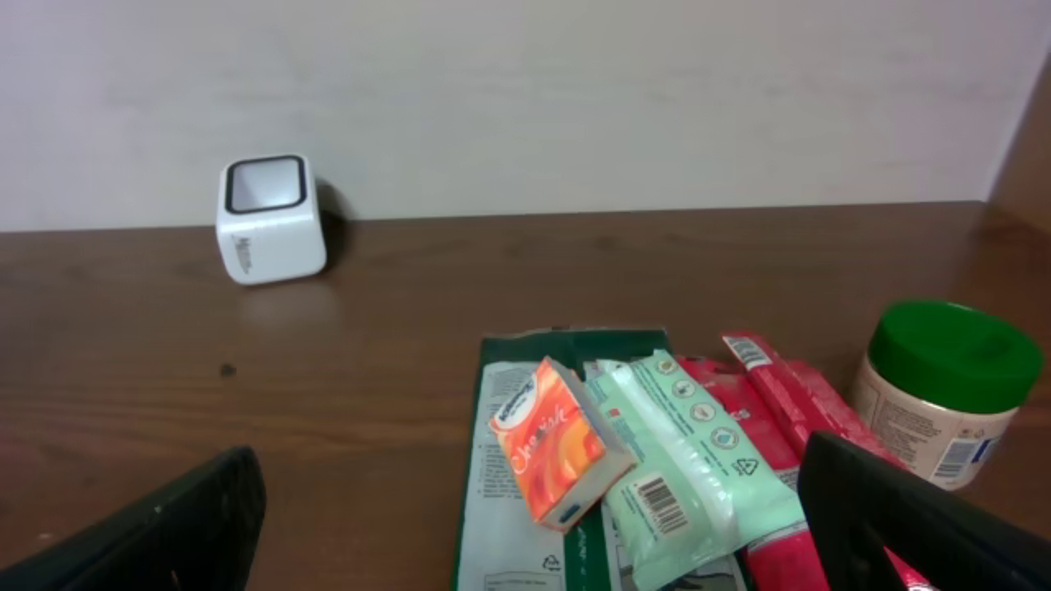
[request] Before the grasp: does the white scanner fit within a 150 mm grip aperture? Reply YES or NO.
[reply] YES
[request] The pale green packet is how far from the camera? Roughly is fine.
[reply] 251 mm
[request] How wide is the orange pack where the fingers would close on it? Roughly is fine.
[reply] 54 mm
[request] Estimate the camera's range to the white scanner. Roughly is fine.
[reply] 465 mm
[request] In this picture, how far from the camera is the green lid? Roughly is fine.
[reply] 248 mm
